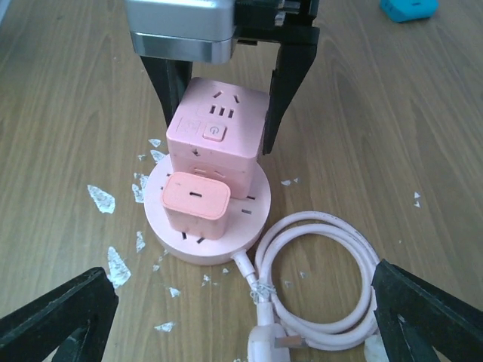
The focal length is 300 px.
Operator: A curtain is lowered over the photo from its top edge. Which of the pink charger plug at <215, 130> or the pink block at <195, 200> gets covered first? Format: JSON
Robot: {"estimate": "the pink charger plug"}
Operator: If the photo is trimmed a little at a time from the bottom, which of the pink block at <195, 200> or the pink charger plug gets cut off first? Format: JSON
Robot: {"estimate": "the pink block"}
